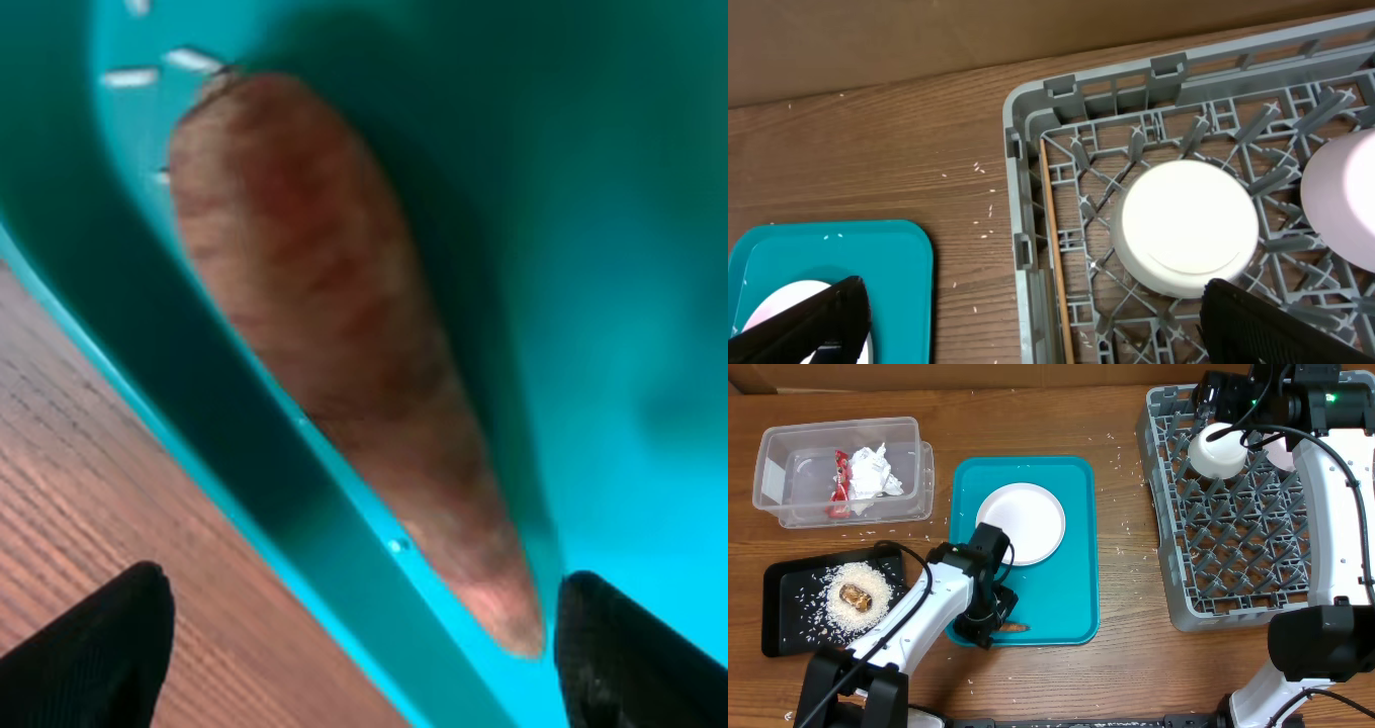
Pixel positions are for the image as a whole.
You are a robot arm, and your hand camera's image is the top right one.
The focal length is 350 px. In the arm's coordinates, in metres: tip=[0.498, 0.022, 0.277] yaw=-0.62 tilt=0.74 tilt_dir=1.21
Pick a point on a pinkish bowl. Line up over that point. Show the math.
Pinkish bowl: pixel (1344, 192)
Going straight down, the gripper lands at: (1095, 276)
Offset right in the image ≈ 0.185 m
Offset up in the image ≈ 0.062 m
Image right, in the arm's axes = (cos(yaw), sin(yaw)) = (cos(-0.62), sin(-0.62)) = (0.814, -0.581)
Image up, in the arm's axes = (-sin(yaw), cos(yaw)) = (0.581, 0.814)
Move = offset right × image right + offset up × image up = 0.185 × (0.814, -0.581) + 0.062 × (0.581, 0.814) = (0.187, -0.057) m
New position = tip + move = (0.498, 0.022) + (0.187, -0.057) = (0.685, -0.035) m
Length of the move = √(0.187² + (-0.057)²) = 0.195 m
Lined up before moving (within 0.02 m)? 0.195 ≥ 0.02, so no
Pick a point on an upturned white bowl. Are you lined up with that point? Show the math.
Upturned white bowl: pixel (1188, 226)
Going straight down, the gripper lands at: (1095, 276)
Offset right in the image ≈ 0.076 m
Offset up in the image ≈ 0.038 m
Image right, in the arm's axes = (cos(yaw), sin(yaw)) = (cos(-0.62), sin(-0.62)) = (0.814, -0.581)
Image up, in the arm's axes = (-sin(yaw), cos(yaw)) = (0.581, 0.814)
Move = offset right × image right + offset up × image up = 0.076 × (0.814, -0.581) + 0.038 × (0.581, 0.814) = (0.084, -0.013) m
New position = tip + move = (0.498, 0.022) + (0.084, -0.013) = (0.582, 0.009) m
Length of the move = √(0.084² + (-0.013)²) = 0.085 m
Lined up (within 0.02 m)? 0.085 ≥ 0.02, so no
